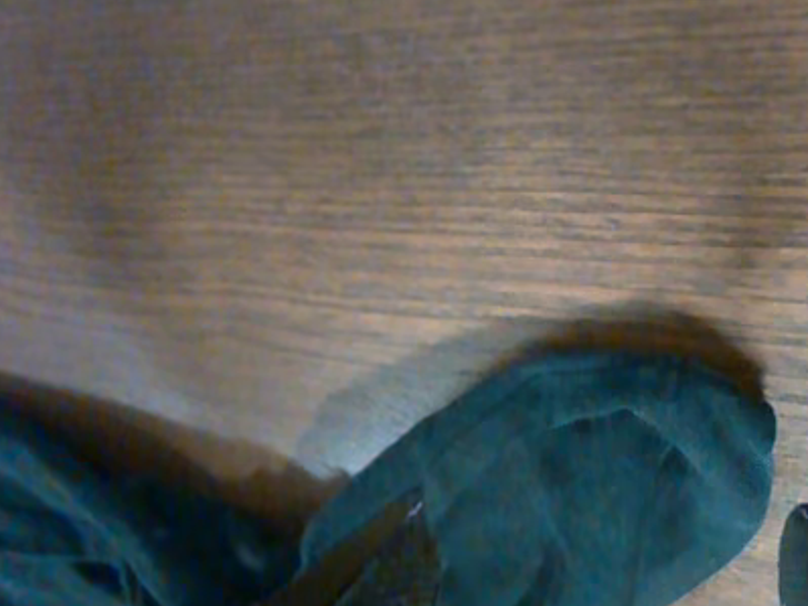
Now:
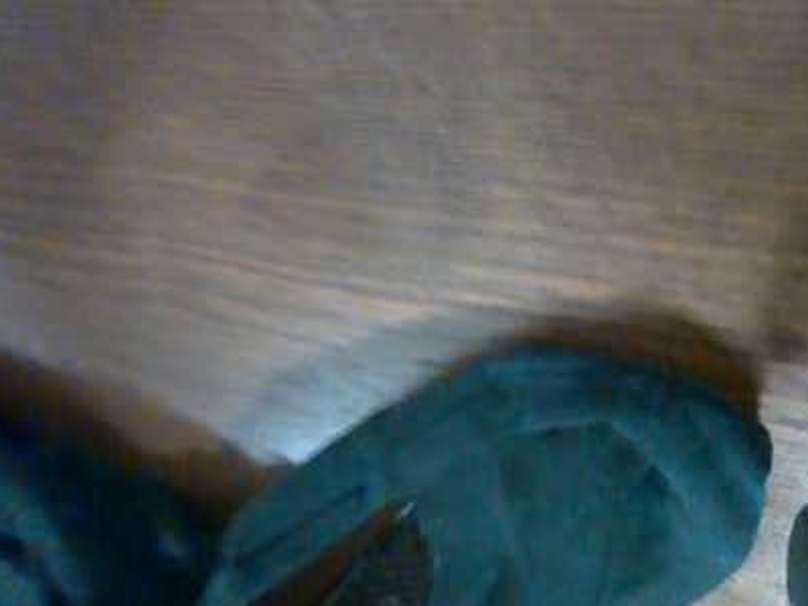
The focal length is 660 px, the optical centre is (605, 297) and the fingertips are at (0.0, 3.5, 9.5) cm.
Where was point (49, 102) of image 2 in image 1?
[116, 169]
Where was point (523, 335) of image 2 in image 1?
[549, 341]
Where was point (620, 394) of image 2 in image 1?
[639, 384]
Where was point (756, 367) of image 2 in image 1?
[757, 352]
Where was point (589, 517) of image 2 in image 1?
[620, 497]
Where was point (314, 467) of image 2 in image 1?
[372, 474]
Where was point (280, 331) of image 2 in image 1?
[333, 356]
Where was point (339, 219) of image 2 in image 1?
[378, 251]
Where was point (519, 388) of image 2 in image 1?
[548, 387]
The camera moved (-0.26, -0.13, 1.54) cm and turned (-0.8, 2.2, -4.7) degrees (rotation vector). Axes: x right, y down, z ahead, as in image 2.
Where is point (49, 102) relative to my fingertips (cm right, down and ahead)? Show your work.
Same point in image 1: (116, 169)
Lens distortion: small
With the camera's turn undone = (116, 169) rotated by (0.8, -2.2, 4.7) degrees = (87, 113)
Shift in x = 87 - 49 = 38 px
Pixels from centre = 87 - 605 = -518 px
Depth = (focal length * move right - pixels from centre * move ahead) / shift = (660 * (-0.26) - (-518) * 1.54) / 38 = (-171.6 - (-797.72)) / 38 = 626.12 / 38 = 16.5 cm
Right of the camera: about -14.1 cm
Down from the camera: about -5.0 cm
Offset = (right, down, depth) - fingertips = (-14.1, -5.0, 16.5) - (0.0, 3.5, 9.5) = (-14.1, -8.5, 7.0) cm
Would the fingertips close on that exact spot? no
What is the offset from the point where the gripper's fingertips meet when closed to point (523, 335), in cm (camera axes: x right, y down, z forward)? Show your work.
Same point in image 1: (549, 341)
Lens distortion: small
With the camera's turn undone = (549, 341) rotated by (0.8, -2.2, 4.7) degrees = (520, 326)
Shift in y = 326 - 335 = -9 px, too small to triangulate
Depth by eye: about 13.5 cm
Right of the camera = (x - centre x) * depth / focal length = (523 - 605) * 13.5 / 660 = -1.7 cm
Down from the camera = (y - centre y) * depth / focal length = (335 - 297) * 13.5 / 660 = 0.8 cm
Offset = (right, down, depth) - fingertips = (-1.7, 0.8, 13.5) - (0.0, 3.5, 9.5) = (-1.7, -2.7, 4.0) cm
Would the fingertips close on that exact spot? no
